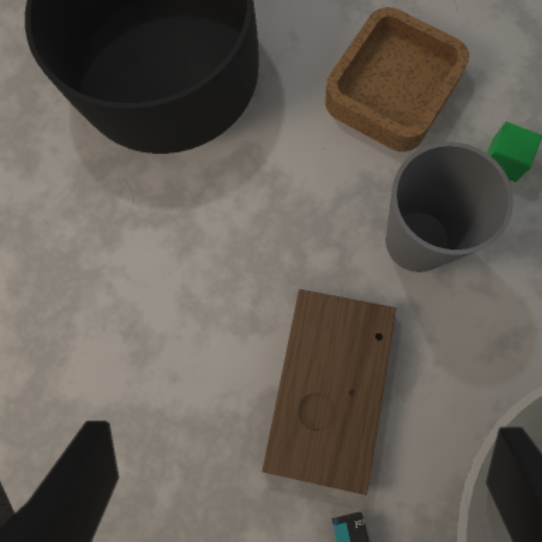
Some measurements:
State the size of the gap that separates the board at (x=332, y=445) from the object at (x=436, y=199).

33 mm.

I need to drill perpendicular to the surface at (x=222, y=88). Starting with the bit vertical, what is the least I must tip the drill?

89 degrees.

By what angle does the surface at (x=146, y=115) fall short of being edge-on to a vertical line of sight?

0 degrees.

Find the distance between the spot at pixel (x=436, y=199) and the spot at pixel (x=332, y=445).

194 mm.

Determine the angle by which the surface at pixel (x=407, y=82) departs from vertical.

90 degrees.

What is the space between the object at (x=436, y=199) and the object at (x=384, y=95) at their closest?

49 mm.

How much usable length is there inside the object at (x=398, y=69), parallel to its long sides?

83 mm.

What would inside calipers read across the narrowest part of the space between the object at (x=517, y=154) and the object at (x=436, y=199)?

52 mm.

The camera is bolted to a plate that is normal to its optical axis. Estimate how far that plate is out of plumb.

76 degrees.

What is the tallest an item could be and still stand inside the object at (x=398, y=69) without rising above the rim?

16 mm.

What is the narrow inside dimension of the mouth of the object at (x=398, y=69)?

73 mm.

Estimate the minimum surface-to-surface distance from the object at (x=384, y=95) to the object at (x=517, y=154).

49 mm.

